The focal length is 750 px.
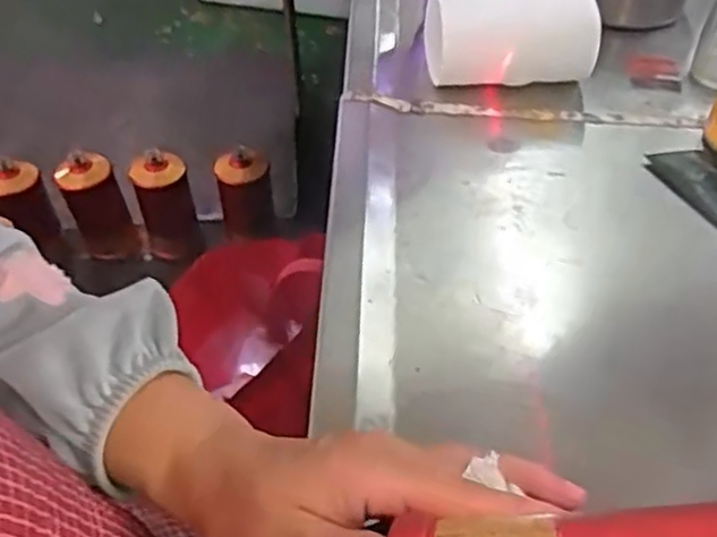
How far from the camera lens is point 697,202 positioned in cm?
53.3

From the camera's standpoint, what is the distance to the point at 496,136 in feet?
1.953

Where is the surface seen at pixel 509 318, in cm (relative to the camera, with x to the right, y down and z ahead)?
(9.2, 3.2, 44.7)

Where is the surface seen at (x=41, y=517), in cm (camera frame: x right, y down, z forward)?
(-10.2, 8.1, 24.2)

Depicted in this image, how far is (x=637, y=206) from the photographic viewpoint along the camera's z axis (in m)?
0.532

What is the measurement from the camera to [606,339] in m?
0.441

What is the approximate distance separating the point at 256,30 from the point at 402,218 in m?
1.858

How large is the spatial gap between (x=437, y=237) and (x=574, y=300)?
0.325 feet

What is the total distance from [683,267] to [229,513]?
349 millimetres

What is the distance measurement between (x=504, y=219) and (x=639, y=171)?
0.411ft

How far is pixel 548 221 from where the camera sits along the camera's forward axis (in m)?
0.520

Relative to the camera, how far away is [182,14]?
7.514 ft

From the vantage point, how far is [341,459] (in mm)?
270

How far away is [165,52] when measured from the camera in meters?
2.239

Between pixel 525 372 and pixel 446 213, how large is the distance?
0.144 m

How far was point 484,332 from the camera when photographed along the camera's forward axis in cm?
44.0

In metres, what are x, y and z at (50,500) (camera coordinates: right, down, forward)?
(-0.102, 0.078, 0.250)

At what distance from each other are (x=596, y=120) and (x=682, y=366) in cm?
25.6
